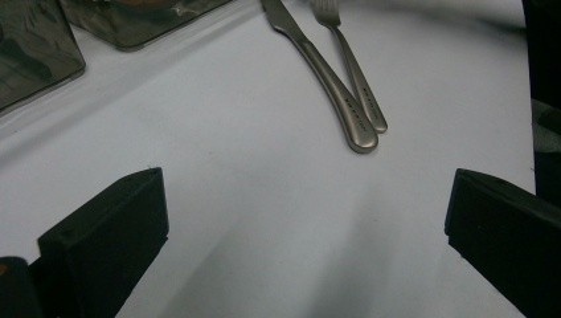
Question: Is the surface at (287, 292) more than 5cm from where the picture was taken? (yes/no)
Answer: yes

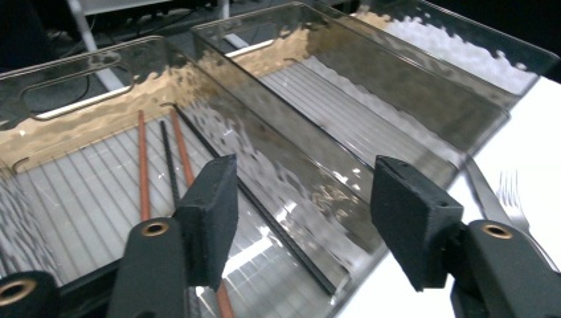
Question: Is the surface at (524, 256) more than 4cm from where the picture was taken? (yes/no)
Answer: yes

